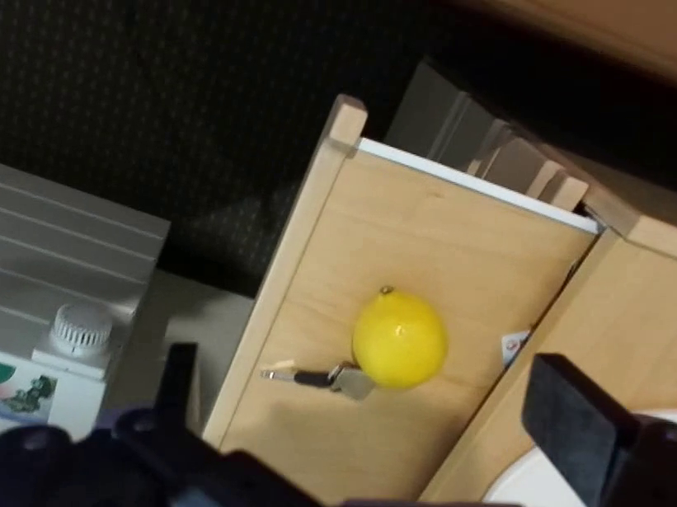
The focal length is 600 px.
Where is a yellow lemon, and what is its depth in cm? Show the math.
Location: (398, 332)
Edge pixels: (365, 306), (433, 374)
Apparent size = √((433 - 365)² + (374 - 306)²) = 96 px
Real size ≈ 7.2 cm
Distance from the camera = focal length · real size / apparent size = 600 · 7.2 / 96 = 45.0 cm
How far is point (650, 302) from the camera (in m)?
0.43
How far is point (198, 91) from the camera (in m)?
1.08
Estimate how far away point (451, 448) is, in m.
0.55
